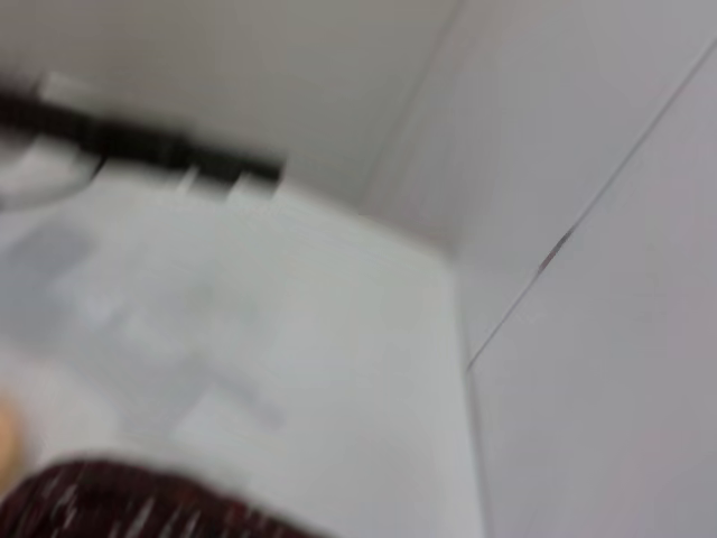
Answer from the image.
Looking through the camera, the spot at pixel 80,174 is about 64.2 cm away.
